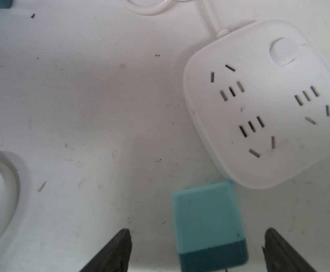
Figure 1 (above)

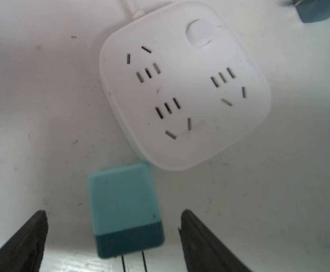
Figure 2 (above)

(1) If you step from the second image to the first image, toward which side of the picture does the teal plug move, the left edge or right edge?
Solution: Right edge.
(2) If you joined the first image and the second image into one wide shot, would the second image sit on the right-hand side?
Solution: Yes.
